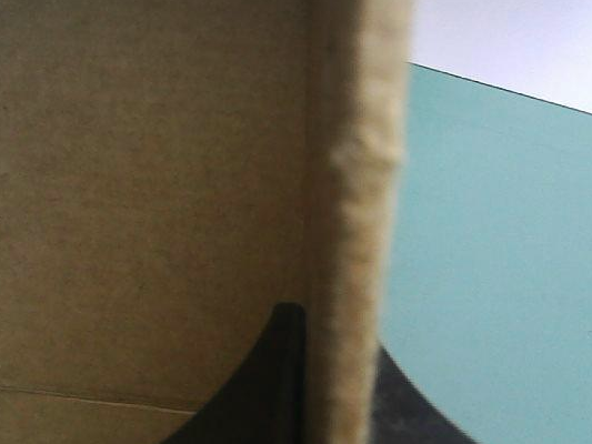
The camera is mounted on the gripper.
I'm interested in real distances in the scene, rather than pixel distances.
Give an estimate of the distance between point (212, 320) and point (129, 199). No need to be exact.
Answer: 0.04 metres
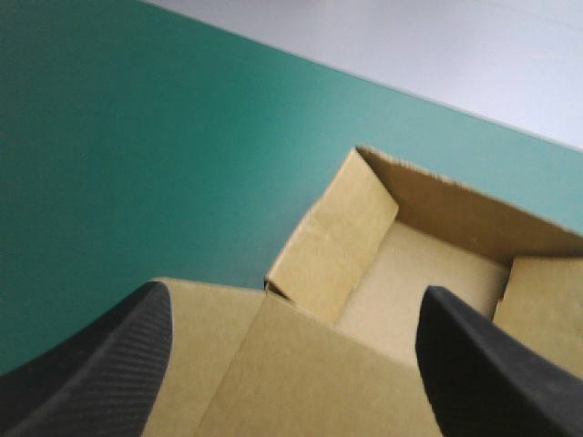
Give an estimate of the distance between point (170, 73) and point (307, 122). No need to be exact.
Answer: 0.22 metres
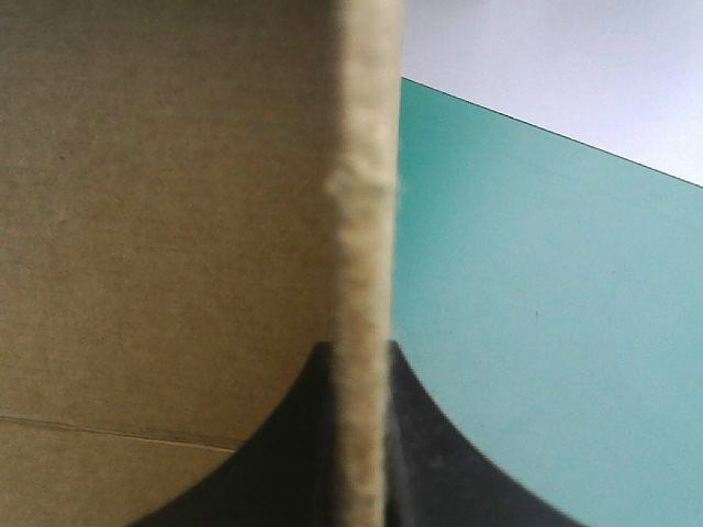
Give an estimate of the distance between point (616, 313) and point (469, 279). No need to be exact.
Answer: 0.13 metres
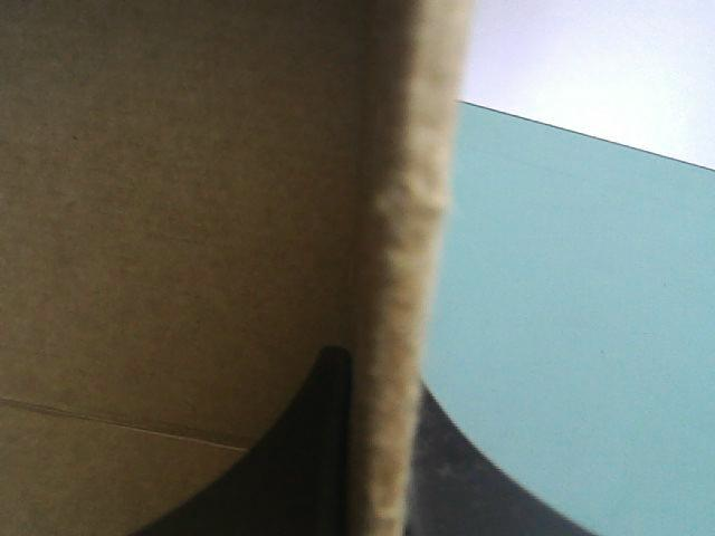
Give an estimate of the distance between point (253, 465) and point (504, 194). No need to be exact.
Answer: 0.43 metres
